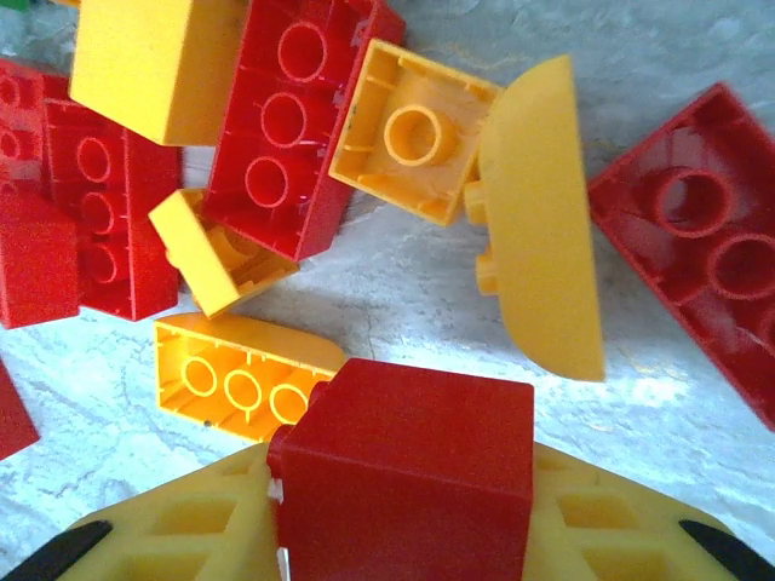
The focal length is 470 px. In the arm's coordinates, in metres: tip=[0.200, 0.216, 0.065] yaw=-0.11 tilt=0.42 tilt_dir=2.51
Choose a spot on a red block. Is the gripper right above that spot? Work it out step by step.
Red block: at (405, 466)
Spot straight below the gripper: (456, 371)
Error right in the image ≈ 0.011 m (as if seen from straight overhead; perspective puts the point's pixel left of the landing spot)
Error up in the image ≈ 0.019 m (as if seen from straight overhead; perspective puts the point's pixel below the landing spot)
Image right, in the arm's axes = (cos(yaw), sin(yaw)) = (cos(-0.11), sin(-0.11)) = (0.994, -0.110)
Image up, in the arm's axes = (-sin(yaw), cos(yaw)) = (0.110, 0.994)
Move = error right · image right + error up · image up = 0.011 · (0.994, -0.110) + 0.019 · (0.110, 0.994) = (0.013, 0.018) m
Goal = tip + move = (0.200, 0.216) + (0.013, 0.018) = (0.213, 0.234) m
Length of the move = √(0.013² + 0.018²) = 0.022 m
Lined up (within 0.02 m)? 0.022 ≥ 0.02, so no
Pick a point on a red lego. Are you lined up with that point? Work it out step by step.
Red lego: at (684, 205)
Spot straight below the gripper: (456, 371)
Error right in the image ≈ 0.053 m
Error up in the image ≈ 0.048 m
Image right, in the arm's axes = (cos(yaw), sin(yaw)) = (cos(-0.11), sin(-0.11)) = (0.994, -0.110)
Image up, in the arm's axes = (-sin(yaw), cos(yaw)) = (0.110, 0.994)
Move = error right · image right + error up · image up = 0.053 · (0.994, -0.110) + 0.048 · (0.110, 0.994) = (0.058, 0.042) m
Goal = tip + move = (0.200, 0.216) + (0.058, 0.042) = (0.258, 0.258) m
Length of the move = √(0.058² + 0.042²) = 0.072 m
Lined up (within 0.02 m)? 0.072 ≥ 0.02, so no
